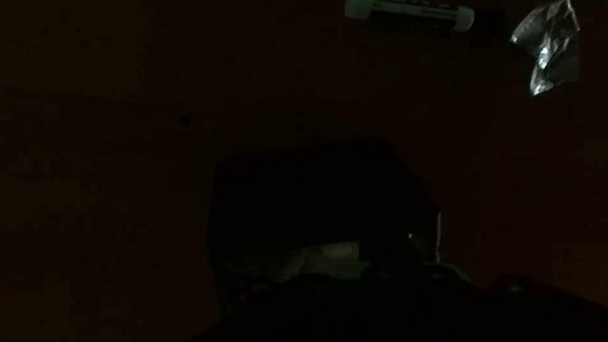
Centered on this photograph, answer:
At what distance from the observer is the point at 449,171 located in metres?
0.41

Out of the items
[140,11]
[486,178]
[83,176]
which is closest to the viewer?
[140,11]

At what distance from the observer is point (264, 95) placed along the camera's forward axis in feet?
1.20

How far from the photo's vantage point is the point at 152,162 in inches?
14.90

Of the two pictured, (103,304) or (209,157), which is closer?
(209,157)

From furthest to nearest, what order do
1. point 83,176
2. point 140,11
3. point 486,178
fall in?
point 486,178 > point 83,176 > point 140,11

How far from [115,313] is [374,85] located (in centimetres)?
31.2

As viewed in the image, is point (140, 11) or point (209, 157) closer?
point (140, 11)

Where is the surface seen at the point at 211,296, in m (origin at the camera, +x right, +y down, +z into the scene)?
(-0.087, 0.117, 0.436)

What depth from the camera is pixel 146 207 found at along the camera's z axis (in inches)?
15.50

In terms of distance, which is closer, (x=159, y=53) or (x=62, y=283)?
(x=159, y=53)

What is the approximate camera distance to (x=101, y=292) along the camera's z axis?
42.2 centimetres

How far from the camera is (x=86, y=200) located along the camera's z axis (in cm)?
38.5

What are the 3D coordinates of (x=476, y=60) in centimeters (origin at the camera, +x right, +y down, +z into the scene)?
(13.4, -8.6, 37.3)

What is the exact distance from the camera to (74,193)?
0.38m

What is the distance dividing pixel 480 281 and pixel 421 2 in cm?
27.2

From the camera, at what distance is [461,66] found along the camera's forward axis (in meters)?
0.37

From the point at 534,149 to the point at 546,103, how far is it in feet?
0.13

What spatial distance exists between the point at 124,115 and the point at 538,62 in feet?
1.07

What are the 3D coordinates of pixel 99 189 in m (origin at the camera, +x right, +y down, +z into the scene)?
(-0.167, 0.015, 0.383)

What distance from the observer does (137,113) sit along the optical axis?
36.2cm

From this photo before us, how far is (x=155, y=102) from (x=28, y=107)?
0.304 feet

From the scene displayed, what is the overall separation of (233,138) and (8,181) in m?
0.18
